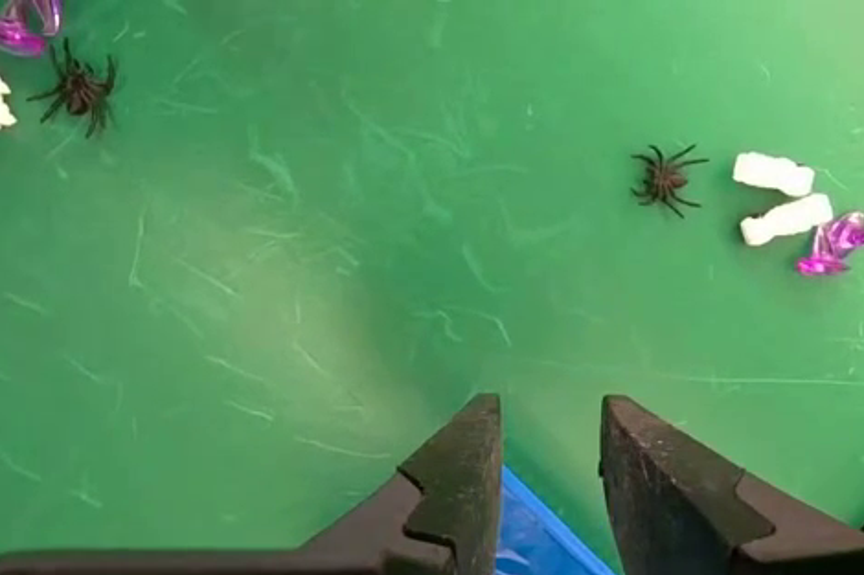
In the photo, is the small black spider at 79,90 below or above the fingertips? The small black spider at 79,90 appears above the fingertips in the photo.
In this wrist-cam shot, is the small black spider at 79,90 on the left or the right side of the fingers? Left, no doubt.
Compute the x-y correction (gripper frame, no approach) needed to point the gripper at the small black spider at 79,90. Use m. Go 0.173 meters left and 0.061 meters up.
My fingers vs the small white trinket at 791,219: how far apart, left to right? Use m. Probably 0.108 meters right.
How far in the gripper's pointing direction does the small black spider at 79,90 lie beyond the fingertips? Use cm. Around 14.5 centimeters to go.
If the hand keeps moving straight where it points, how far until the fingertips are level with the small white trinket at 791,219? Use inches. Approx. 6.1 inches.
